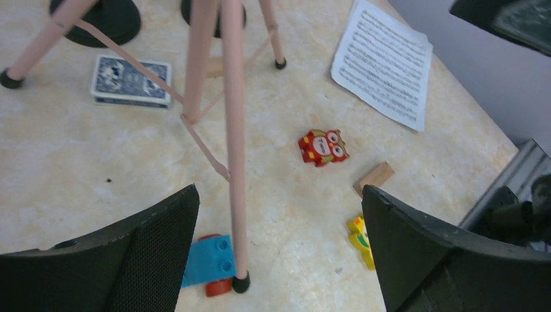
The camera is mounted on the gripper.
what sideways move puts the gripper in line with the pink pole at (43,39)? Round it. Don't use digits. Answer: Left: twenty-one centimetres.
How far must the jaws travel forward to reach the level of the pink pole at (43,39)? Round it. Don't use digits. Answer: Sixteen centimetres.
